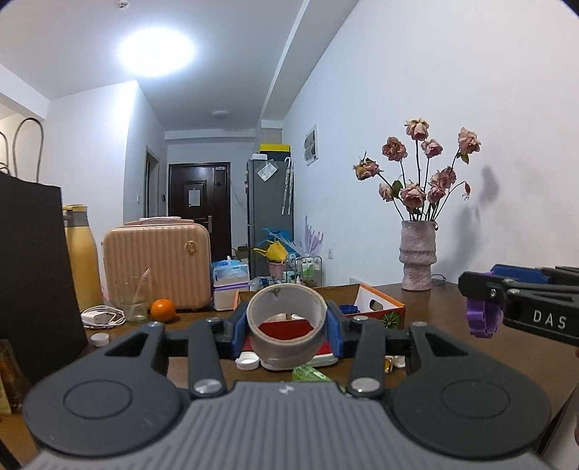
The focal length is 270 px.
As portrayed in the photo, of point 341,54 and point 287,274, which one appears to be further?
point 287,274

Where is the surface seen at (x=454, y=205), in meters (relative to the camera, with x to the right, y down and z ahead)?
(0.636, -0.140, 0.898)

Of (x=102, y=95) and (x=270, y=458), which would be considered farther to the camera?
(x=102, y=95)

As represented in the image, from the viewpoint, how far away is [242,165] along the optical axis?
15.754 ft

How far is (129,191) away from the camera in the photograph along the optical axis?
262.0 cm

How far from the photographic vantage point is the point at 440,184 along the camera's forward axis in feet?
2.356

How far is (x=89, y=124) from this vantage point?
226.5cm

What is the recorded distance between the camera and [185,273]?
667 mm

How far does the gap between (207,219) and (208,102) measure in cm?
212.6

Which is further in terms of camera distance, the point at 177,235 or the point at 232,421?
the point at 177,235

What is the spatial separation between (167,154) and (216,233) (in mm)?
1761

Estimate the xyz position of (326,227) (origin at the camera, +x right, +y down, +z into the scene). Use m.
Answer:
(0.319, -0.121, 2.294)

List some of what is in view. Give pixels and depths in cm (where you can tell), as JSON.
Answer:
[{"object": "peach case", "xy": [159, 267], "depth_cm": 64.5}, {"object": "charger", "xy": [101, 317], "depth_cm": 51.6}, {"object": "cap", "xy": [483, 319], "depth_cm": 15.7}, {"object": "wooden table", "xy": [435, 312], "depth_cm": 61.8}, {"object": "glass", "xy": [132, 299]}, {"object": "yellow flask", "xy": [81, 260], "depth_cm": 59.0}]

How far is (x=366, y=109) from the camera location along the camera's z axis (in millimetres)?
1485

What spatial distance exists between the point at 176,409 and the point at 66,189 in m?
3.364

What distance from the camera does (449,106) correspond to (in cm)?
83.8

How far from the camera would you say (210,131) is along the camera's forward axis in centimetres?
440.0

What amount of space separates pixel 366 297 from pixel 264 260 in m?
2.684
